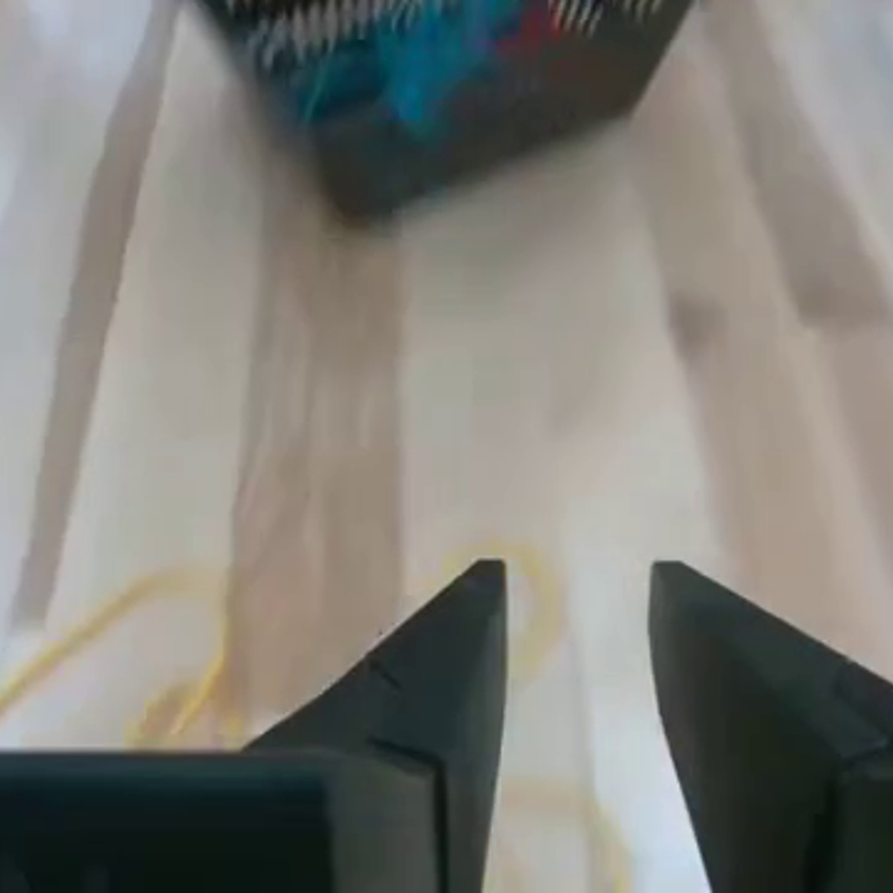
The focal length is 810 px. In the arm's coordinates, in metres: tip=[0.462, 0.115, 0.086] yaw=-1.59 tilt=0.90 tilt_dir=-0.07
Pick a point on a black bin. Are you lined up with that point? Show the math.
Black bin: at (452, 90)
Where the gripper would land if lowered vertically: (524, 743)
Error right in the picture ≈ -0.025 m
Error up in the picture ≈ 0.184 m
Picture right, in the arm's axes = (cos(yaw), sin(yaw)) = (cos(-1.59), sin(-1.59)) = (-0.019, -1.000)
Picture up, in the arm's axes = (-sin(yaw), cos(yaw)) = (1.000, -0.019)
Move = error right · picture right + error up · picture up = -0.025 · (-0.019, -1.000) + 0.184 · (1.000, -0.019) = (0.184, 0.022) m
Target = tip + move = (0.462, 0.115) + (0.184, 0.022) = (0.646, 0.137) m
Length of the move = √(0.184² + 0.022²) = 0.185 m
Lined up (within 0.02 m)? 0.185 ≥ 0.02, so no
